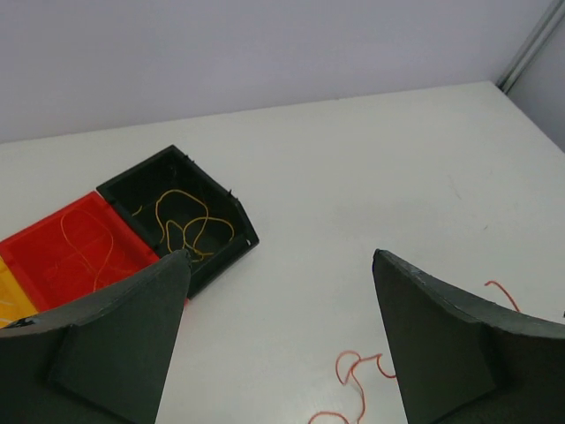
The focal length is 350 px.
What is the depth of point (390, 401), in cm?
40.1
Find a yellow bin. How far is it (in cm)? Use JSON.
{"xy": [12, 306], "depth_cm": 38.6}
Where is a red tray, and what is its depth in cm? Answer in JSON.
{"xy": [81, 249], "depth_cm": 43.4}
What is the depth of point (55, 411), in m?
0.067
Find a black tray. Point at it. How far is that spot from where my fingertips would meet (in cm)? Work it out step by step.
Where the fingertips would meet: at (280, 257), depth: about 14.9 cm
Black tray: at (134, 192), depth: about 47.7 cm
Ahead = object depth - fingertip depth = 47.7 - 14.9 = 32.8 cm
Right of the fingertips: about -20.6 cm
Down from the fingertips: about -5.2 cm
Total distance = sqrt(ahead^2 + right^2 + down^2) = sqrt(32.8^2 + (-20.6)^2 + (-5.2)^2) = 39.1 cm
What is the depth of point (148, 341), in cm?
10.5
